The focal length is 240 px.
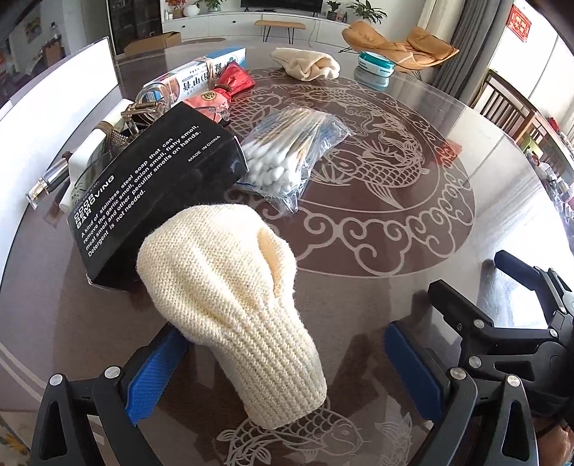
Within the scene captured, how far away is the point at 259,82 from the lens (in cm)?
26.5

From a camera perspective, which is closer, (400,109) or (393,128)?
(393,128)

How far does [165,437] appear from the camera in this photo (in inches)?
3.00

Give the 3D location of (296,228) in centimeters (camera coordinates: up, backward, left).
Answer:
(0.3, -15.2, -0.6)

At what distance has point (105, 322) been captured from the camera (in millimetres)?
104

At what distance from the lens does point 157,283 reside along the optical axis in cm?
7.3

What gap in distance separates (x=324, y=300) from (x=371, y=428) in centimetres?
8.3

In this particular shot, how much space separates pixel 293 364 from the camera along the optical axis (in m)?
0.081

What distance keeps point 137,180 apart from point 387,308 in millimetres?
160

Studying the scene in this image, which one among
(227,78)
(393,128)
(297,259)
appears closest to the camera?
(297,259)

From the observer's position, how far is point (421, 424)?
0.091 meters

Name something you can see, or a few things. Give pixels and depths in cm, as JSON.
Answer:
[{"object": "black box", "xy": [150, 189], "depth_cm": 9.9}, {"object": "cream knitted glove", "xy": [228, 311], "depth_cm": 7.8}]

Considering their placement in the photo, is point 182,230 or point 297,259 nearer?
point 182,230

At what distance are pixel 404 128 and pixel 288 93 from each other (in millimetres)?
149

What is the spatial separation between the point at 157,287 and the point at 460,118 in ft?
1.835

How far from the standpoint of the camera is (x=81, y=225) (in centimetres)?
9.6

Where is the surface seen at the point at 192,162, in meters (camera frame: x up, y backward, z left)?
(0.034, -0.102, 0.044)

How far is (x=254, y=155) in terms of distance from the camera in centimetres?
14.5
